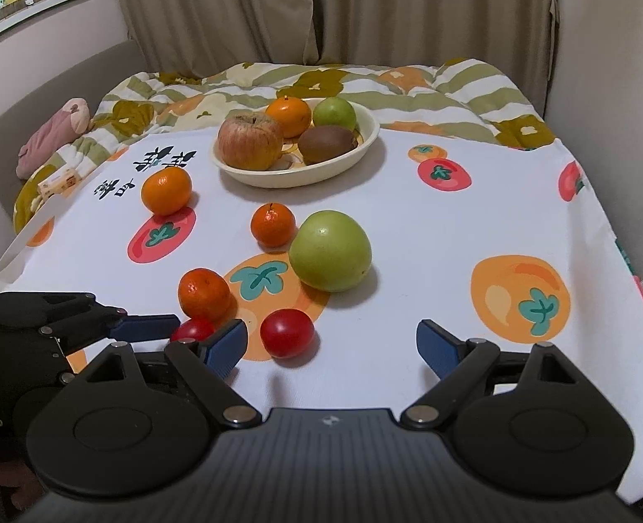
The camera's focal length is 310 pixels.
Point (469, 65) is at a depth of thirty-three inches.
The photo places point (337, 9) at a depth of thirty-eight inches.
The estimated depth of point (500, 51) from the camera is thirty-seven inches.
